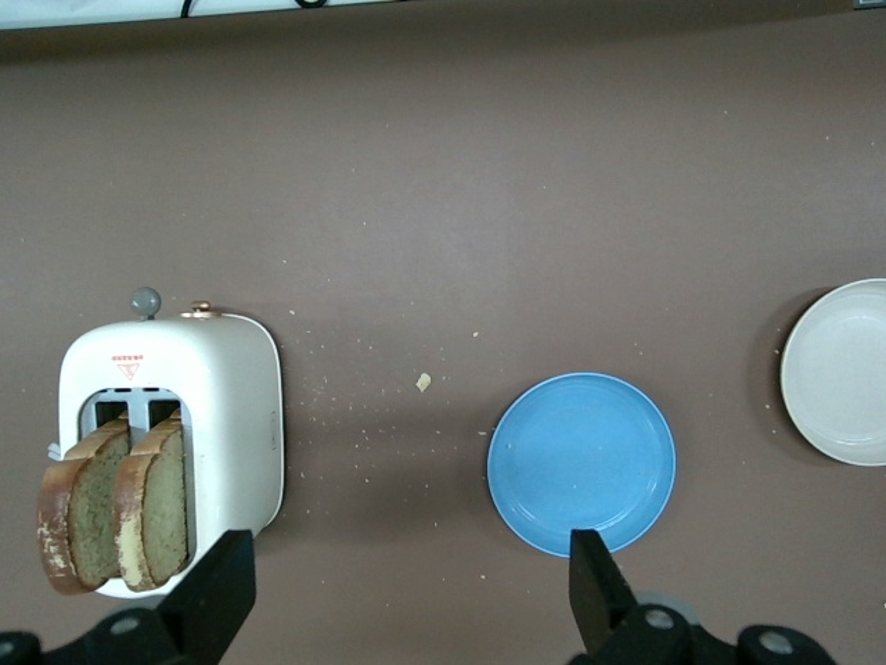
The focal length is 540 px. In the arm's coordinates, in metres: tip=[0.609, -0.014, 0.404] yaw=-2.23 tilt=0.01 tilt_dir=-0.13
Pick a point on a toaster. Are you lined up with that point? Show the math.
Toaster: at (204, 363)
Spot straight below the gripper: (440, 365)
Gap right in the picture ≈ -0.180 m
Gap up in the picture ≈ 0.025 m
Picture right, in the arm's axes = (cos(yaw), sin(yaw)) = (cos(-2.23), sin(-2.23)) = (-0.612, -0.790)
Picture up, in the arm's axes = (-sin(yaw), cos(yaw)) = (0.790, -0.612)
Move = gap right * picture right + gap up * picture up = -0.180 * (-0.612, -0.790) + 0.025 * (0.790, -0.612) = (0.130, 0.127) m
New position = tip + move = (0.609, -0.014) + (0.130, 0.127) = (0.739, 0.113) m
Distance to move = sqrt(0.130^2 + 0.127^2) = 0.182 m
Lined up (within 0.02 m)? 0.182 >= 0.02, so no
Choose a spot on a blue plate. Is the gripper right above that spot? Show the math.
Blue plate: at (583, 457)
Spot straight below the gripper: (440, 365)
Gap right in the picture ≈ 0.153 m
Gap up in the picture ≈ -0.101 m
Picture right, in the arm's axes = (cos(yaw), sin(yaw)) = (cos(-2.23), sin(-2.23)) = (-0.612, -0.790)
Picture up, in the arm's axes = (-sin(yaw), cos(yaw)) = (0.790, -0.612)
Move = gap right * picture right + gap up * picture up = 0.153 * (-0.612, -0.790) + (-0.101) * (0.790, -0.612) = (-0.173, -0.059) m
New position = tip + move = (0.609, -0.014) + (-0.173, -0.059) = (0.436, -0.073) m
Distance to move = sqrt((-0.173)^2 + (-0.059)^2) = 0.183 m
Lined up (within 0.02 m)? 0.183 >= 0.02, so no
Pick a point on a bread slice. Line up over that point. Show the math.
Bread slice: at (75, 518)
Spot straight below the gripper: (440, 365)
Gap right in the picture ≈ -0.240 m
Gap up in the picture ≈ -0.069 m
Picture right, in the arm's axes = (cos(yaw), sin(yaw)) = (cos(-2.23), sin(-2.23)) = (-0.612, -0.790)
Picture up, in the arm's axes = (-sin(yaw), cos(yaw)) = (0.790, -0.612)
Move = gap right * picture right + gap up * picture up = -0.240 * (-0.612, -0.790) + (-0.069) * (0.790, -0.612) = (0.092, 0.232) m
New position = tip + move = (0.609, -0.014) + (0.092, 0.232) = (0.701, 0.218) m
Distance to move = sqrt(0.092^2 + 0.232^2) = 0.250 m
Lined up to begin with (within 0.02 m)? 0.250 >= 0.02, so no
